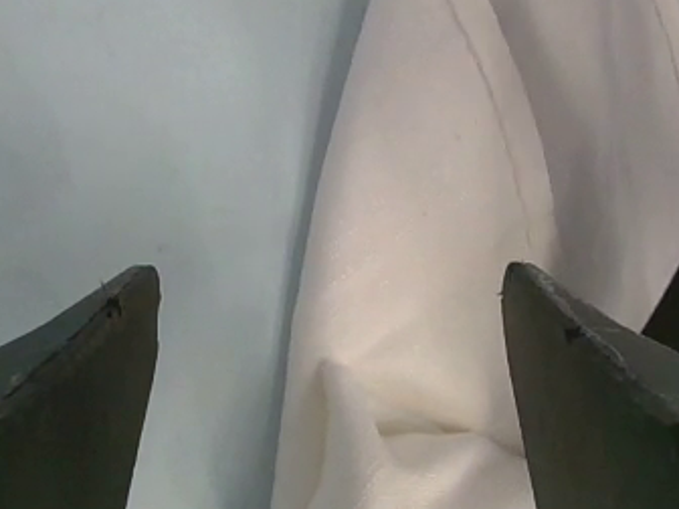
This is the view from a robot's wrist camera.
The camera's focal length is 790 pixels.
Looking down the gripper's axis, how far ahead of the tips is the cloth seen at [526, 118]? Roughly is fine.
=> around 9 centimeters
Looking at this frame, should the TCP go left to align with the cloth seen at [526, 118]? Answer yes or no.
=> no
